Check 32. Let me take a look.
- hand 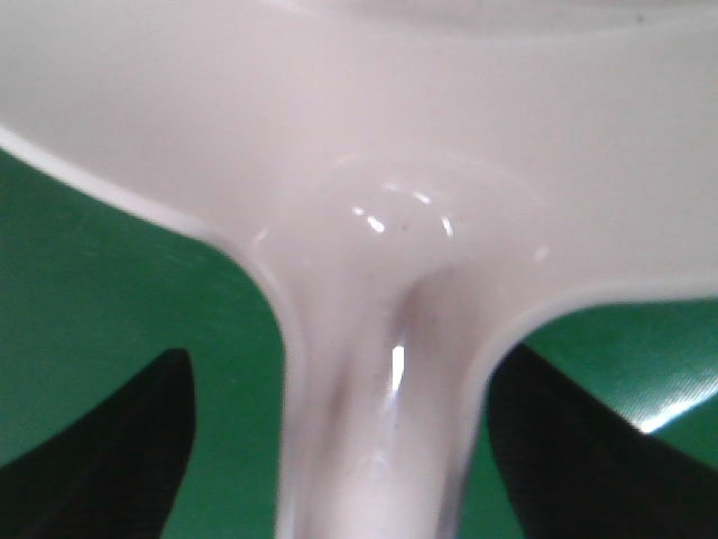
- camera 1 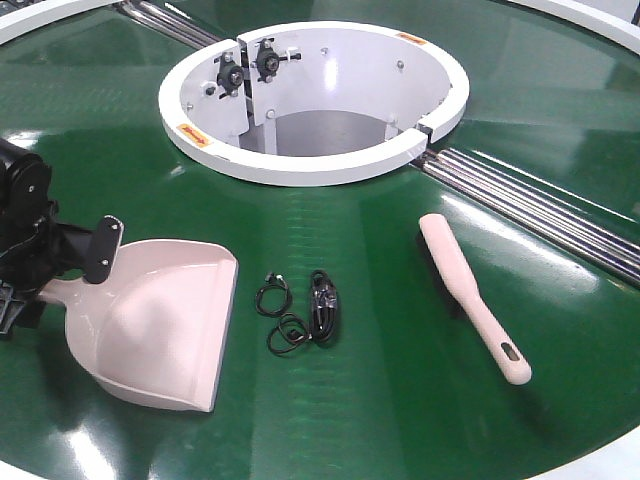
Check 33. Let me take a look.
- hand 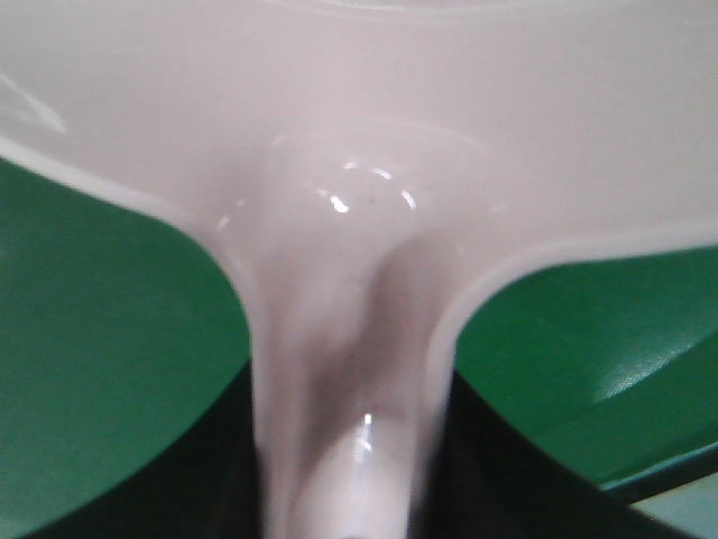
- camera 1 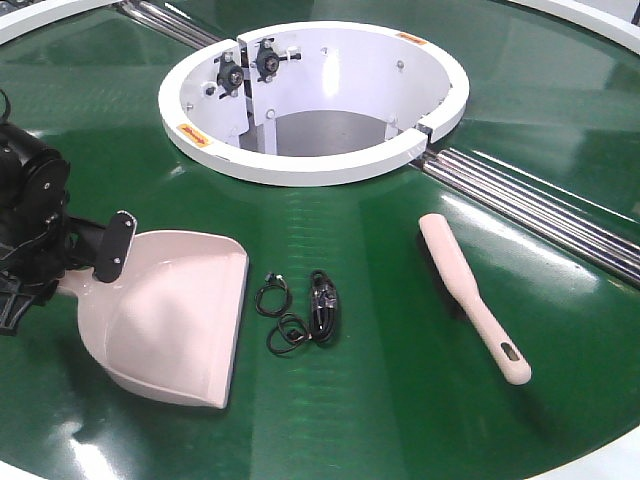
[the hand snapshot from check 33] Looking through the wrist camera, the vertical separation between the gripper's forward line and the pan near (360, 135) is 51 millimetres up.
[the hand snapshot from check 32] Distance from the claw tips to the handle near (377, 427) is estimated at 14 millimetres.
